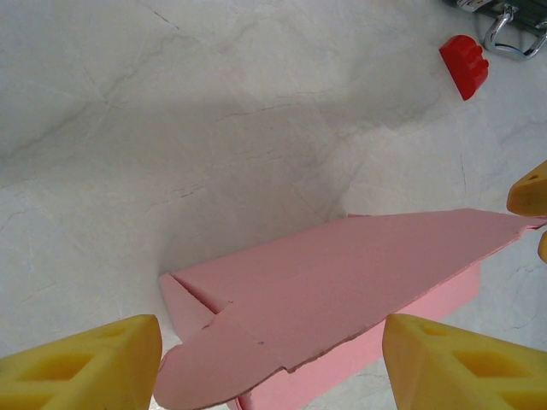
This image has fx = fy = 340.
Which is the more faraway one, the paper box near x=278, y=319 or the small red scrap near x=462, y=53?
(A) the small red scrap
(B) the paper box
(A)

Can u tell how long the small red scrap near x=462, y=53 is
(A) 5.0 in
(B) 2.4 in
(B)

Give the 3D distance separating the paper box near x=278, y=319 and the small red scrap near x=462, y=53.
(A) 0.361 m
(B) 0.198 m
(A)

